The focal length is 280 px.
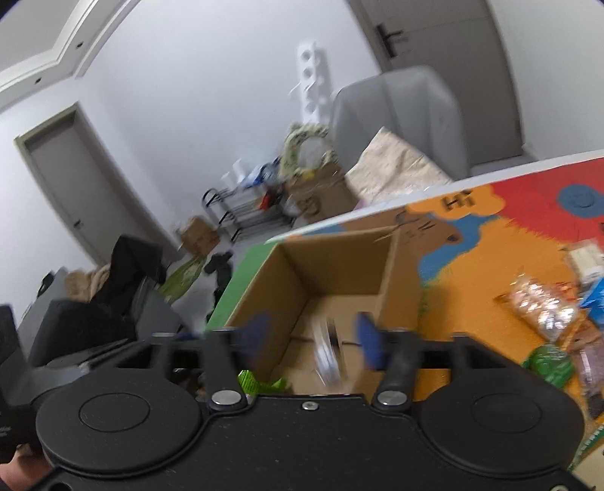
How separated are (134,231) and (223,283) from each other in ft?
4.346

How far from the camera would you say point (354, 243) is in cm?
29.8

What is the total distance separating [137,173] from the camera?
231.0 centimetres

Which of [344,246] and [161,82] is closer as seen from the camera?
[344,246]

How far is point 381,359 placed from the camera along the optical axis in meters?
0.084

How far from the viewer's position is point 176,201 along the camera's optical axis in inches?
97.94

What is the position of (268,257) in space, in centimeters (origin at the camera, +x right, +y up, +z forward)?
(-4.8, -0.9, 32.8)

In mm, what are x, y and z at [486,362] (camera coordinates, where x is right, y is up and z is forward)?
(56, -36, 72)

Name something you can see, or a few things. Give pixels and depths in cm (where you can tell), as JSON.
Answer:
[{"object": "orange mat", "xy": [464, 310], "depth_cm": 27.2}, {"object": "crinkly clear bag", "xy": [540, 302]}, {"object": "clear wrapped snack", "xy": [328, 355]}]

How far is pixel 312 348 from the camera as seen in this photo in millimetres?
319

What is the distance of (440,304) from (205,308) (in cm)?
184.8

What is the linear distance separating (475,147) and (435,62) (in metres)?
0.655

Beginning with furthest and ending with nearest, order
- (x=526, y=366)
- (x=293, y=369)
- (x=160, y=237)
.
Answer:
(x=160, y=237) > (x=293, y=369) > (x=526, y=366)

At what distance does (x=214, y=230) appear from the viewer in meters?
2.560

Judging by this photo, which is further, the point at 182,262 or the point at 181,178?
the point at 182,262

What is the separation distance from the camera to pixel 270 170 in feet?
6.040

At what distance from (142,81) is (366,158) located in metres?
2.056

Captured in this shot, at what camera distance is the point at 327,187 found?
174.0 centimetres
